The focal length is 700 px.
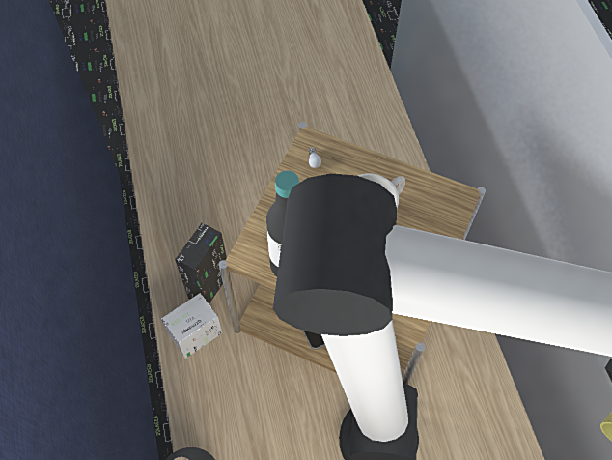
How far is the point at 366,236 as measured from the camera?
23.19 inches

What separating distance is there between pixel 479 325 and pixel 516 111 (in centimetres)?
105.7

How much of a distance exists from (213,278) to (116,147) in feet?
5.037

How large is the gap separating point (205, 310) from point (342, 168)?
0.352 m

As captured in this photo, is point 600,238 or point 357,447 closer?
point 357,447

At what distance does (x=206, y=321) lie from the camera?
4.057 feet

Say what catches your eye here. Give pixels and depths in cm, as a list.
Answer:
- box (192, 325): 123.3 cm

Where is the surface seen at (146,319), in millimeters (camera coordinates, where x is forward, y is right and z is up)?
(2334, -531, -297)

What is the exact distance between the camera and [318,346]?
1277 millimetres

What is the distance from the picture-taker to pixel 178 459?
0.900 m

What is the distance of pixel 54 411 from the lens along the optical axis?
112.6cm

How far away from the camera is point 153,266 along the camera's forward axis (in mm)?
1381

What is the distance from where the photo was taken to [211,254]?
1234 mm

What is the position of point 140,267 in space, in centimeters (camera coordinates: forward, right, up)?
(242.8, -57.2, -12.8)

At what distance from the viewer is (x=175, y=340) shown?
124.8 centimetres

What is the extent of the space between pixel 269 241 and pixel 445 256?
1.345 feet
